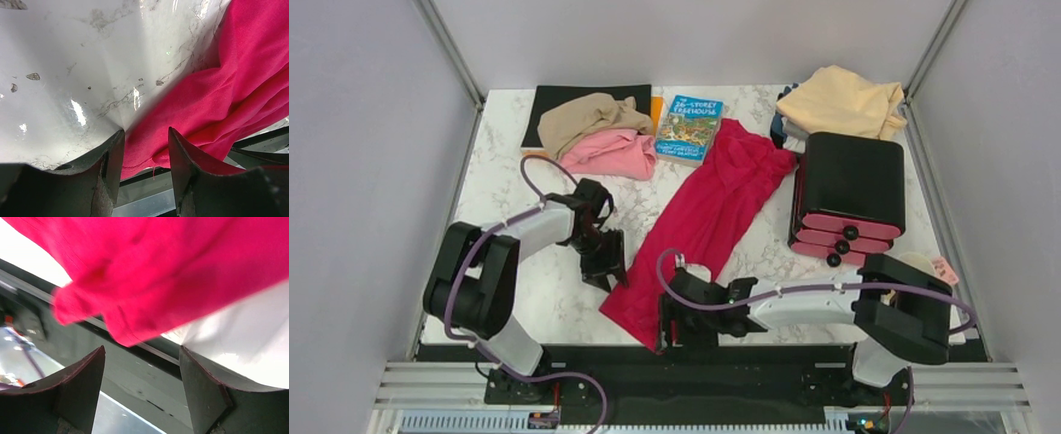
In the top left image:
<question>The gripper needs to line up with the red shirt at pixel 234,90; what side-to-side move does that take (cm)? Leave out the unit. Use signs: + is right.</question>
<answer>7.3</answer>
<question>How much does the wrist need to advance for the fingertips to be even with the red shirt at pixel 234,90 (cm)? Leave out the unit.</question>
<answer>2.3</answer>
